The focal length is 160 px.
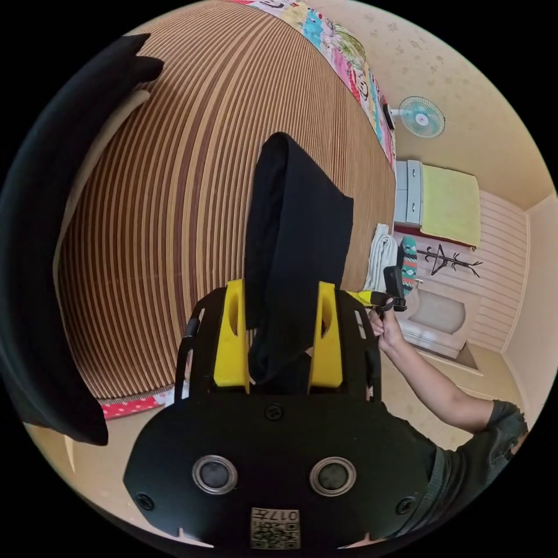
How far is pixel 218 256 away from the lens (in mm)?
179

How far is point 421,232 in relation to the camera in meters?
1.54

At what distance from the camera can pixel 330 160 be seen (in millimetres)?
296

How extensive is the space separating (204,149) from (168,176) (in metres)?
0.05

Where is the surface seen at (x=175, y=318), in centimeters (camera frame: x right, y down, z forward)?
(-11.9, 3.9, 15.9)

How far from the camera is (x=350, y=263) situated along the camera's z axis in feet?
1.72

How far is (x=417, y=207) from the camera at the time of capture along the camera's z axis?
131.2 centimetres

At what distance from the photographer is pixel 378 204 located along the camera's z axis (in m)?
0.62

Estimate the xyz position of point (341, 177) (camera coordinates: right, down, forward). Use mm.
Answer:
(153, -269, 344)

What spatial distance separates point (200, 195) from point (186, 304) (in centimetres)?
11.9

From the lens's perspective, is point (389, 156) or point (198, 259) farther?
point (389, 156)

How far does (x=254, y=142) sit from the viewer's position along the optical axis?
15.9 cm

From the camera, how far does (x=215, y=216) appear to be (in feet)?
0.53

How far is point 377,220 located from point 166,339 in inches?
33.54

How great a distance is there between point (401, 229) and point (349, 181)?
2.01 m

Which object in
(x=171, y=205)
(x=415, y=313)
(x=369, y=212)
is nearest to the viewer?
(x=171, y=205)

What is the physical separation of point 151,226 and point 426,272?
2.59 metres

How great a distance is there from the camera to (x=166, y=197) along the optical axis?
0.12 meters

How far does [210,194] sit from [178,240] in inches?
2.35

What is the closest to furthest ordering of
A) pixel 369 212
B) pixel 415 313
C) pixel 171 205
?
1. pixel 171 205
2. pixel 369 212
3. pixel 415 313

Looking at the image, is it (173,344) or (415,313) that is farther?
(415,313)

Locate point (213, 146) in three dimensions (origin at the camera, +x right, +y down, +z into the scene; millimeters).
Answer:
(-74, -149, 130)

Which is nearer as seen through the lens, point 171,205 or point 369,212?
point 171,205
